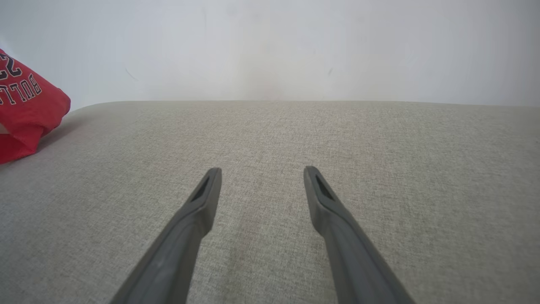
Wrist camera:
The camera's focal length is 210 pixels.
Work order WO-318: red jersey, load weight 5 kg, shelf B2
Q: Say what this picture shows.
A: Two dark gripper fingers reach over a beige fabric-like surface, with a red fabric item bearing dark lettering at the left edge.
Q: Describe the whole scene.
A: A wide, mostly bare beige surface with a woven look stretches back to a pale wall. A red fabric item with dark lettering is partly in view on the left. Two dark gripper fingers point into the scene from the bottom.
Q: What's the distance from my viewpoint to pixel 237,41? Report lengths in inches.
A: 16.4
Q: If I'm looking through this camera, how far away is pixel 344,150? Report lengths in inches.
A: 6.9
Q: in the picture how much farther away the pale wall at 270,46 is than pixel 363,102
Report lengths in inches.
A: 5.5
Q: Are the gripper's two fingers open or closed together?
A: Open, with a gap between them
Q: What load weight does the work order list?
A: 5 kg
